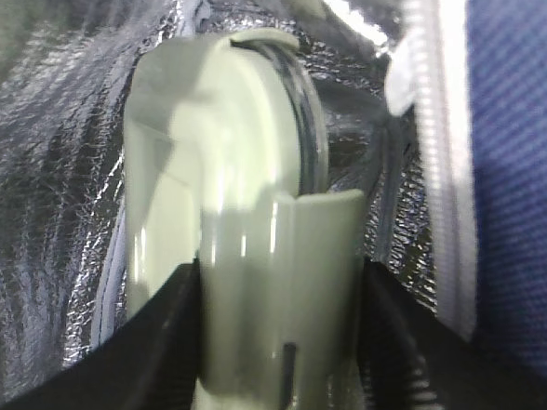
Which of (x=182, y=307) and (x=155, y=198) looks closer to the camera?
(x=182, y=307)

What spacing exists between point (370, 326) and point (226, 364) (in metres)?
0.032

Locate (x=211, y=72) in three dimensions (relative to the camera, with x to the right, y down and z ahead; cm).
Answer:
(-1.4, -3.0, 10.3)

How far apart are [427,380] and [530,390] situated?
1.4cm

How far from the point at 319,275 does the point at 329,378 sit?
0.076 feet

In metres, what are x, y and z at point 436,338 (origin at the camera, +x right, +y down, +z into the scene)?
(0.029, 0.023, 0.080)

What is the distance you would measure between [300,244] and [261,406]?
0.037 metres

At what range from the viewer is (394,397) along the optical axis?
0.084 m

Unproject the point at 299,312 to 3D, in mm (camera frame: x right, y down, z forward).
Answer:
(5, 21, 91)

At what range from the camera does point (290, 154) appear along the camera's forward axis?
0.287 feet

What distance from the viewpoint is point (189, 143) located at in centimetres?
10.8

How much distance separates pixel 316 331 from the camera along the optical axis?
0.092 meters

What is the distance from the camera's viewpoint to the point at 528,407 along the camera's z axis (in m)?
0.060

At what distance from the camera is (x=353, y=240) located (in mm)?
93

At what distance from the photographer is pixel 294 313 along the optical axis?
0.091m

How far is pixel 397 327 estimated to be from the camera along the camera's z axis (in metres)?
0.084

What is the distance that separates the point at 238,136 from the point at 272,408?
57 millimetres

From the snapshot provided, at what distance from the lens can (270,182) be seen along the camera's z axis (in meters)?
0.088

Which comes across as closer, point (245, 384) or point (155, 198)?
point (245, 384)

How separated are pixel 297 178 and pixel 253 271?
0.021m

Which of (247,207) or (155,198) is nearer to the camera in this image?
(247,207)
